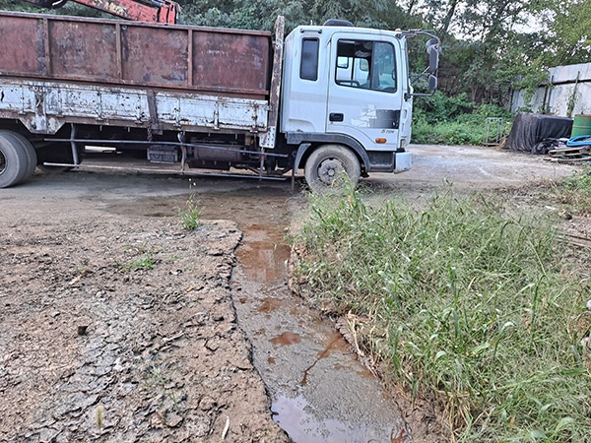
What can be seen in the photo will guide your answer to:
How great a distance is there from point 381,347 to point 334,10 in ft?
52.2

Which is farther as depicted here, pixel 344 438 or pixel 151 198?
pixel 151 198

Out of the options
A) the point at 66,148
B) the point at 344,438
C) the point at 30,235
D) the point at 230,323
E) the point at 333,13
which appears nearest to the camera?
the point at 344,438

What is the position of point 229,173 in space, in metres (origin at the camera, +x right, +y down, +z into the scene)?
(-1.18, -0.86, 7.71)

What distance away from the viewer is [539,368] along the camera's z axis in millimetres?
2098

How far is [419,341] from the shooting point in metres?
2.45

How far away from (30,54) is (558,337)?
7.21m

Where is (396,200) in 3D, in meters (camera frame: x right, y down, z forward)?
(1.14, -0.24, 4.83)

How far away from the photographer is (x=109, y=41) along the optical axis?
623 cm

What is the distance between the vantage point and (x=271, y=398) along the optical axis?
233 centimetres

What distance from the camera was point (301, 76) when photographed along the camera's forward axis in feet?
20.8

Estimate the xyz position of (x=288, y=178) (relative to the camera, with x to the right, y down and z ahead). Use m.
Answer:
(-0.13, -0.75, 7.52)

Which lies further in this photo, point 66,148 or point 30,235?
point 66,148

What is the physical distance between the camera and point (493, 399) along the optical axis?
6.70 feet

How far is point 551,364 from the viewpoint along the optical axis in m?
2.08

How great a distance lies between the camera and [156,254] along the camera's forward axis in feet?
13.3

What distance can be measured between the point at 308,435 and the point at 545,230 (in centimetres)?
286

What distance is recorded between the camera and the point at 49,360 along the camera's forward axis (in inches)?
94.7

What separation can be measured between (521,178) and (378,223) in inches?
273

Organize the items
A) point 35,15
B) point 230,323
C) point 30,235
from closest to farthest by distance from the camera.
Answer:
point 230,323 < point 30,235 < point 35,15

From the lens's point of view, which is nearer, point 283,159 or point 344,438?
point 344,438

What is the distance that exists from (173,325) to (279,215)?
315 cm

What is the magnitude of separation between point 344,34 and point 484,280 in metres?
4.54
